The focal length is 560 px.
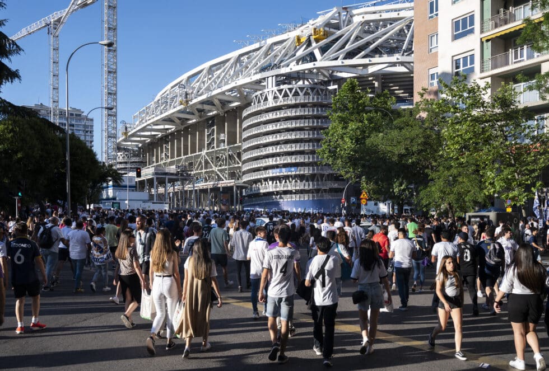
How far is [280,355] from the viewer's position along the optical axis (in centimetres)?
667

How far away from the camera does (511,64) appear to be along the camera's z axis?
30.6 m

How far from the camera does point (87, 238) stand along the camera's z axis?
40.3ft

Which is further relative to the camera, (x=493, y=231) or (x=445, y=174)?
(x=445, y=174)

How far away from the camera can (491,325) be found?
29.0ft

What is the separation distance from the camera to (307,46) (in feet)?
254

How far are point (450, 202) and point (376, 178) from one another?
6.92 metres

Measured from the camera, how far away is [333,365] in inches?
259

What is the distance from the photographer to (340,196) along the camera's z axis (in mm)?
75875

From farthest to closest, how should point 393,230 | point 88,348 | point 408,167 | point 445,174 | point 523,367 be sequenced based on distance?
point 408,167
point 445,174
point 393,230
point 88,348
point 523,367

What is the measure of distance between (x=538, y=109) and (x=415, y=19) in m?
14.9

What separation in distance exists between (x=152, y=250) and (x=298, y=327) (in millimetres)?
2907

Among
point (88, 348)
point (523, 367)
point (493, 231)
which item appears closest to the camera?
point (523, 367)

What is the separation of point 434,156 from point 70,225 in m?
20.3

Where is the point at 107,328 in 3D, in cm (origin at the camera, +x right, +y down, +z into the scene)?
(-257, 221, 858)

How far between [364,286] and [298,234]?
16.4 m

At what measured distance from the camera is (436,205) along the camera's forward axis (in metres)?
28.7

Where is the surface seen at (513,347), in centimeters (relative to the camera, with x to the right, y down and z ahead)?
(317, 216, 738)

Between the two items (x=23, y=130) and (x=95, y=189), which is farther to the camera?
(x=95, y=189)

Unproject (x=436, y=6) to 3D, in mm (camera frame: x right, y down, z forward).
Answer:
(11466, -12634, 39281)

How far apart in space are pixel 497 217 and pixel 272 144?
5624 centimetres

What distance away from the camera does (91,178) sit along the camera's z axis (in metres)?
50.9

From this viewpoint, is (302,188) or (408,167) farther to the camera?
(302,188)
